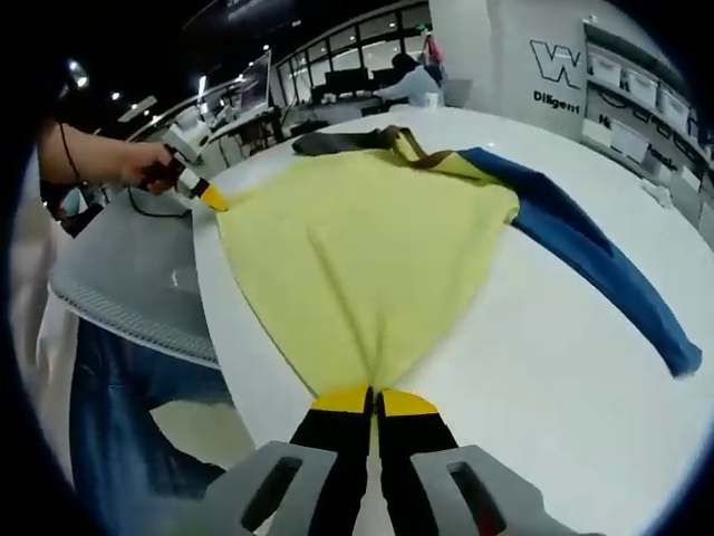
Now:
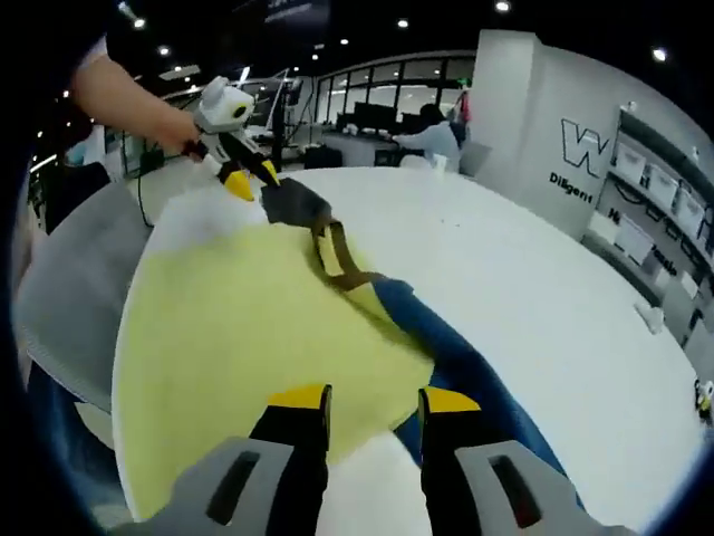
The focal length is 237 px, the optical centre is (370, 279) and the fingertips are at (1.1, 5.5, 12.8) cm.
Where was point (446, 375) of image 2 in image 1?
[527, 198]
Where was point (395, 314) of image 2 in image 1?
[481, 165]
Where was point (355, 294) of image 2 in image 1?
[442, 165]
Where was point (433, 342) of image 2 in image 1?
[512, 173]
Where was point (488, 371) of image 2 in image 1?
[554, 184]
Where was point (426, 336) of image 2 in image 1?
[507, 172]
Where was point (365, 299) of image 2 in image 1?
[452, 166]
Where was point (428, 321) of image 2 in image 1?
[506, 163]
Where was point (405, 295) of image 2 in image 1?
[484, 154]
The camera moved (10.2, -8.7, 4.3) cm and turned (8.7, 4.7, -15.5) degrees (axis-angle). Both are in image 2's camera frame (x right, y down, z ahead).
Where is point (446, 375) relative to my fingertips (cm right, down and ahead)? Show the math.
Same point in image 1: (527, 198)
Lens distortion: too large to triangulate
Depth by eye: about 18.9 cm
Right of the camera: about 6.8 cm
Down from the camera: about 8.5 cm
Offset = (right, down, depth) - fingertips = (6.8, 8.5, 18.9) - (1.1, 5.5, 12.8) = (5.7, 3.0, 6.1) cm
Is that point where the fingertips would close? no
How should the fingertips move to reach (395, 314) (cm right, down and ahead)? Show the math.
Same point in image 1: (481, 165)
Lens distortion: too large to triangulate
Depth by eye: about 21.1 cm
Right of the camera = (x - centre x) * depth / focal length = (395 - 370) * 21.1 / 237 = 2.2 cm
Down from the camera = (y - centre y) * depth / focal length = (314 - 279) * 21.1 / 237 = 3.1 cm
Offset = (right, down, depth) - fingertips = (2.2, 3.1, 21.1) - (1.1, 5.5, 12.8) = (1.1, -2.4, 8.3) cm
Is that point where the fingertips would close? no
